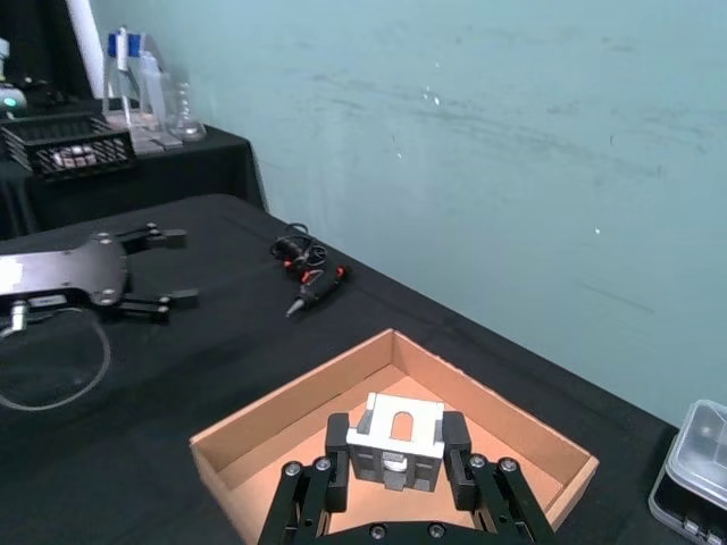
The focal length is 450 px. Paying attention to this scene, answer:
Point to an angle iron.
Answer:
[397,425]

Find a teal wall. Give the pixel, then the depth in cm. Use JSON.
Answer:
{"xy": [454, 136], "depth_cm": 76.9}

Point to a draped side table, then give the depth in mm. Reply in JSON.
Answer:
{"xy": [210, 169], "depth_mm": 1220}

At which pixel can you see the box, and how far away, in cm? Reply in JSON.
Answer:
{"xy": [295, 399], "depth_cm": 36.7}

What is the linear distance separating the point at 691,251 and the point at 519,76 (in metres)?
0.332

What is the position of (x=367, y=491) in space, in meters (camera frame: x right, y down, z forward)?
(0.004, 0.157, 0.321)

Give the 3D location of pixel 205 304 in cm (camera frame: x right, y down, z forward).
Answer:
(-18.7, 3.7, 53.0)

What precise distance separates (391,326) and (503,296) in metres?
0.372

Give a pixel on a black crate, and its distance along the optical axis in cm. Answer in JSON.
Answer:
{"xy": [66, 145], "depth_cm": 97.2}

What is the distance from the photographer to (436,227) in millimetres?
867

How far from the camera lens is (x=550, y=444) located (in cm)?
32.8

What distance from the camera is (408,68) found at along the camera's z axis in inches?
31.54

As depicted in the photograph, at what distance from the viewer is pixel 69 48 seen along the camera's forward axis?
205.9 cm

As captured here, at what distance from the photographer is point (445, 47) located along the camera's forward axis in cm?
72.9

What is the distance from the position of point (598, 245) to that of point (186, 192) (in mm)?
1001

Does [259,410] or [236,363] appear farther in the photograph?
[236,363]

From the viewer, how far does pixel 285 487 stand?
0.129 metres

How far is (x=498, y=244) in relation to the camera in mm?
773

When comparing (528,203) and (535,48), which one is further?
(528,203)

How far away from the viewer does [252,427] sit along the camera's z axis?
34.3cm

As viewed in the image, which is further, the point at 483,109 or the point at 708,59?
the point at 483,109

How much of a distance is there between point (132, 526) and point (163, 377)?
147 mm
